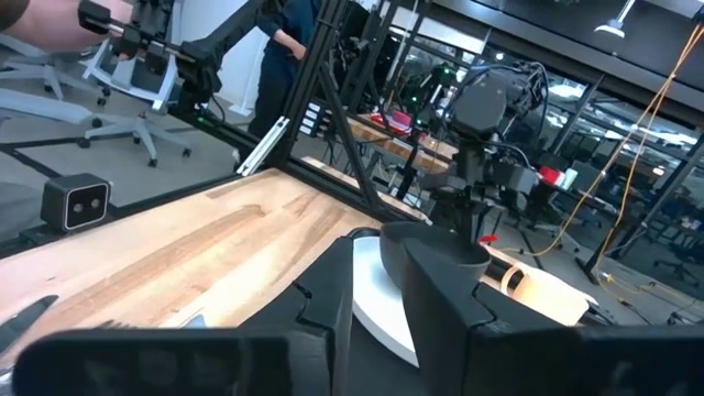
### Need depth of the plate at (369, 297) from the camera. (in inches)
17.0

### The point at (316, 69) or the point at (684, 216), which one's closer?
point at (316, 69)

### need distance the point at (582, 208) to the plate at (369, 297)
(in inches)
185.5

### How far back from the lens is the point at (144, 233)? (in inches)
15.8

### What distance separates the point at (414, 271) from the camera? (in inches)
3.5

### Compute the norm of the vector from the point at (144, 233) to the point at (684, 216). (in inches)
208.3

